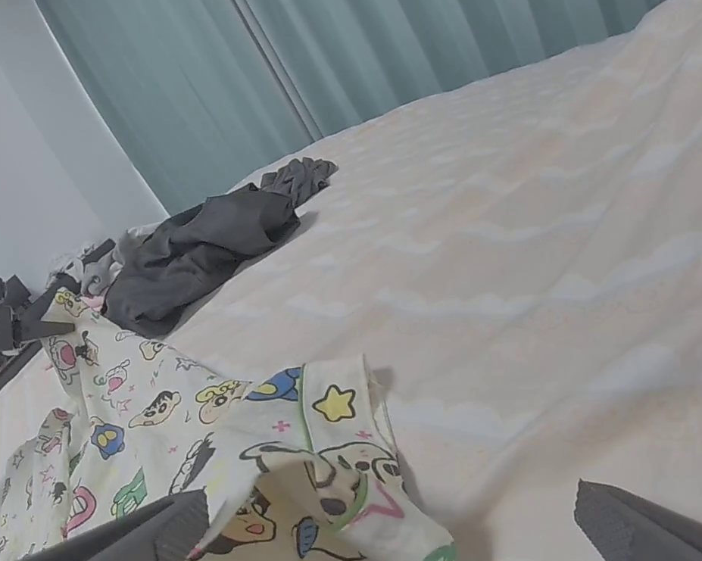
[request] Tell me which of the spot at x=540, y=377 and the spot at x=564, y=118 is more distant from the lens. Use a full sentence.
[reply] Measured from the camera, the farther of the spot at x=540, y=377 and the spot at x=564, y=118 is the spot at x=564, y=118.
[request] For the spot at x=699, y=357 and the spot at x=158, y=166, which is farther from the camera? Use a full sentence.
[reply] Between the spot at x=699, y=357 and the spot at x=158, y=166, the one lying at greater depth is the spot at x=158, y=166.
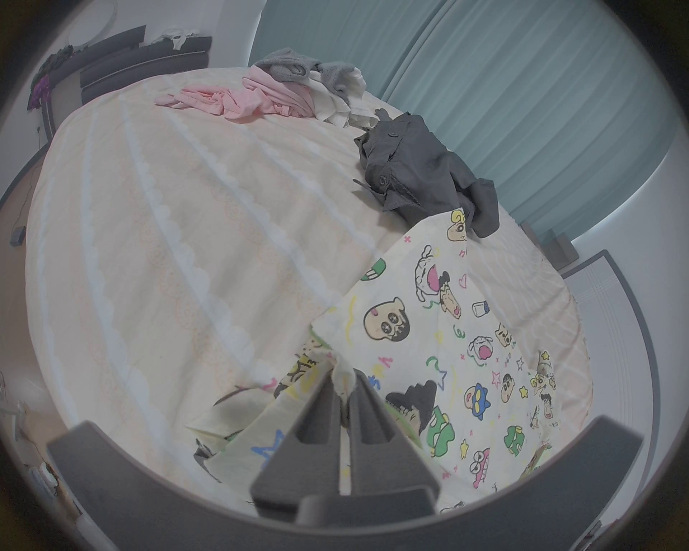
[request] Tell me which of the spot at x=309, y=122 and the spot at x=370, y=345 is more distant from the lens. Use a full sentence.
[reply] Measured from the camera, the farther of the spot at x=309, y=122 and the spot at x=370, y=345 is the spot at x=309, y=122.
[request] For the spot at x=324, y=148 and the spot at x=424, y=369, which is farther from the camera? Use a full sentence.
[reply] Between the spot at x=324, y=148 and the spot at x=424, y=369, the one lying at greater depth is the spot at x=324, y=148.
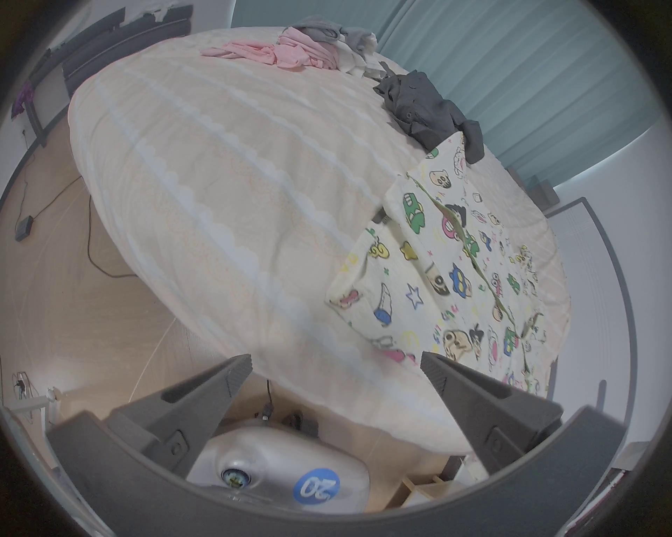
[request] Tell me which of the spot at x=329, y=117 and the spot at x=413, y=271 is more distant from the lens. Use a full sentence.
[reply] Measured from the camera, the farther of the spot at x=329, y=117 and the spot at x=413, y=271 is the spot at x=329, y=117.
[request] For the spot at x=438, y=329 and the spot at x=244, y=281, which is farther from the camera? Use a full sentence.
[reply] Between the spot at x=438, y=329 and the spot at x=244, y=281, the one lying at greater depth is the spot at x=438, y=329.
